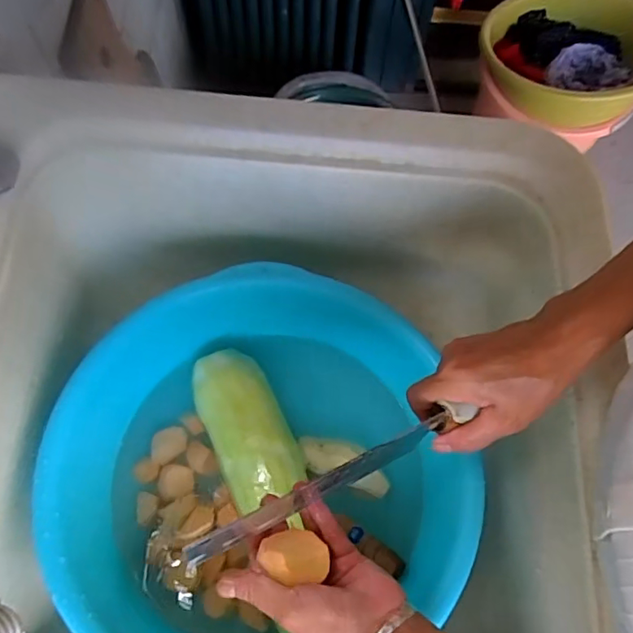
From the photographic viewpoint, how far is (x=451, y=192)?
504 mm

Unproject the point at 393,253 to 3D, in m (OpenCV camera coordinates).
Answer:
(0.084, -0.068, 0.592)

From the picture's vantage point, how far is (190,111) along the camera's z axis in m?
0.49

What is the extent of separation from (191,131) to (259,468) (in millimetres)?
306

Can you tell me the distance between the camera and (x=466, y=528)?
17.30 inches

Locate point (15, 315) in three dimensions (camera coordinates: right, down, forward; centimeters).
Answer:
(-24.9, 0.0, 45.8)

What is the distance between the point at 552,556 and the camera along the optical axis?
0.41m

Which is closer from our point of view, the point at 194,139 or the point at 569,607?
the point at 569,607

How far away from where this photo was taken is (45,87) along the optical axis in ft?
1.61

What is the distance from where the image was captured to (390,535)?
0.51 m

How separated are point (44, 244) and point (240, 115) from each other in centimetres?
20.9

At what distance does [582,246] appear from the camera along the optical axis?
0.47 meters

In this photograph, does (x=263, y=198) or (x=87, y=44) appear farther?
(x=87, y=44)

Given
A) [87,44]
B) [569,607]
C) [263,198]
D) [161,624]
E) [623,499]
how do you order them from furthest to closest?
[87,44]
[263,198]
[161,624]
[569,607]
[623,499]

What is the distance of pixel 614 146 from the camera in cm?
151.9

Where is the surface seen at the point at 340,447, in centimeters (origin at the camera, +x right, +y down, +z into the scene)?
(2.5, 13.3, 53.7)

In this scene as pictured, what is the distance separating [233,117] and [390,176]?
0.15m

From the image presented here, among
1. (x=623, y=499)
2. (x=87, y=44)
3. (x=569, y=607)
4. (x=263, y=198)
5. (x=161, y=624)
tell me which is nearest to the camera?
(x=623, y=499)

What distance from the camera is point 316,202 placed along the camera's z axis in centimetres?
53.4

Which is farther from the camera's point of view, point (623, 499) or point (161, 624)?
point (161, 624)

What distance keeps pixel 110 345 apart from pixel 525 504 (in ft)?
1.29

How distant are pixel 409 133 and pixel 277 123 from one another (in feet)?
0.39

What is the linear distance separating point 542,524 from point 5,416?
442 millimetres
